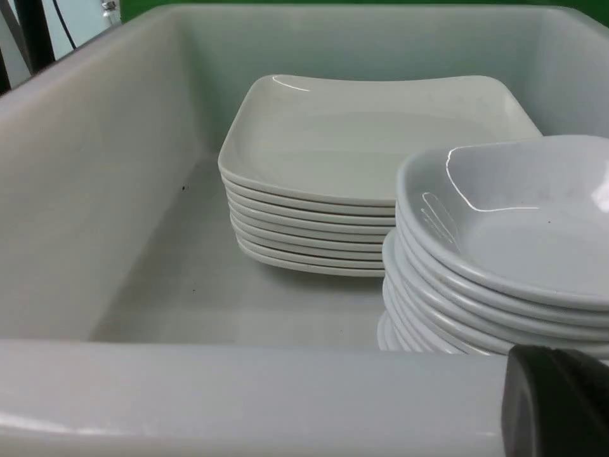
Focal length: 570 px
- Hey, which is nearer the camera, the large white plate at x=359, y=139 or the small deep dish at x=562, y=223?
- The small deep dish
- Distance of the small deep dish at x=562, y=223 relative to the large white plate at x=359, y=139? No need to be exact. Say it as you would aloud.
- Two hundred twenty-eight millimetres
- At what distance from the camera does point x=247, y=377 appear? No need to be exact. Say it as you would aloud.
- One hundred thirty-five millimetres
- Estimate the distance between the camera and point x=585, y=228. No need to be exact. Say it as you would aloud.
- Two hundred forty-seven millimetres
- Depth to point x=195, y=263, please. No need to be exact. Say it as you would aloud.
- Four hundred thirty-six millimetres
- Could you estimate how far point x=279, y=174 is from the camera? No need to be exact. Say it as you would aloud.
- Four hundred three millimetres
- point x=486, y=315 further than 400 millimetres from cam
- Nope
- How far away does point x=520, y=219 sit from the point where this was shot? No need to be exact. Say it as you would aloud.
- Two hundred fifty-six millimetres
